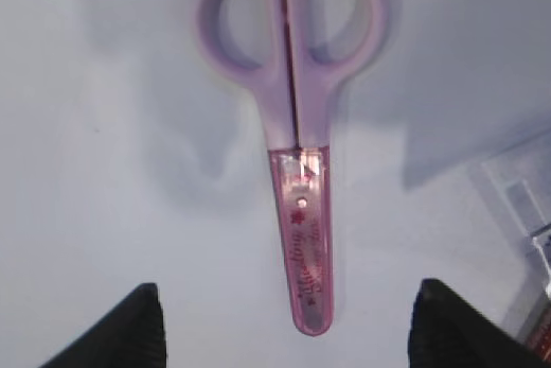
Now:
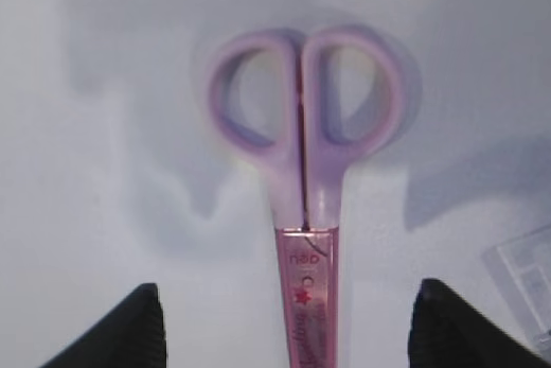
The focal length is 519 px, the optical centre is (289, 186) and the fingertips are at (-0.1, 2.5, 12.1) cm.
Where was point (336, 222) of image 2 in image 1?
[326, 141]
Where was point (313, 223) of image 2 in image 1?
[303, 143]
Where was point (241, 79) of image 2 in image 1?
[229, 3]
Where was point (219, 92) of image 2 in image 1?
[209, 17]
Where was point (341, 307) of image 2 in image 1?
[335, 226]
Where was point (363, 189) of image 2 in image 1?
[352, 114]
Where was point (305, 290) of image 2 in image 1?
[300, 210]
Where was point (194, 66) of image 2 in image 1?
out of view
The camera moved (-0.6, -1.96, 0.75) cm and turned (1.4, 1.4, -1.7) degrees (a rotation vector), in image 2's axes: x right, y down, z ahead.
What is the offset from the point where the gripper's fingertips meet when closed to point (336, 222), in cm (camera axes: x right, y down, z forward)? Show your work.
Match in image 1: (326, 141)
Lens distortion: small
Without the rotation = (326, 141) rotated by (-1.4, -1.4, 1.7) degrees = (314, 155)
Shift in y = 155 - 222 = -67 px
Pixels from centre = 155 - 186 = -31 px
Depth = (focal length · move down - pixels from centre · move ahead) / shift = (519 · (-1.96) - (-31) · 0.75) / (-67) = (-1017.24 - (-23.25)) / (-67) = -993.99 / (-67) = 14.8 cm
Right of the camera = (x - centre x) · depth / focal length = (336 - 289) · 14.8 / 519 = 1.3 cm
Down from the camera = (y - centre y) · depth / focal length = (222 - 186) · 14.8 / 519 = 1.0 cm
From the fingertips = (right, down, depth) - fingertips = (1.3, 1.0, 14.8) - (-0.1, 2.5, 12.1) = (1.4, -1.5, 2.7) cm
Between the fingers? no
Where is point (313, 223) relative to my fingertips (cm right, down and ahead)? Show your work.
Match in image 1: (303, 143)
Lens distortion: small
Without the rotation = (303, 143) rotated by (-1.4, -1.4, 1.7) degrees = (291, 156)
Shift in y = 156 - 223 = -67 px
Pixels from centre = 156 - 186 = -30 px
Depth = (focal length · move down - pixels from centre · move ahead) / shift = (519 · (-1.96) - (-30) · 0.75) / (-67) = (-1017.24 - (-22.5)) / (-67) = -994.74 / (-67) = 14.8 cm
Right of the camera = (x - centre x) · depth / focal length = (313 - 289) · 14.8 / 519 = 0.7 cm
Down from the camera = (y - centre y) · depth / focal length = (223 - 186) · 14.8 / 519 = 1.1 cm
From the fingertips = (right, down, depth) - fingertips = (0.7, 1.1, 14.8) - (-0.1, 2.5, 12.1) = (0.8, -1.4, 2.7) cm
Between the fingers? no
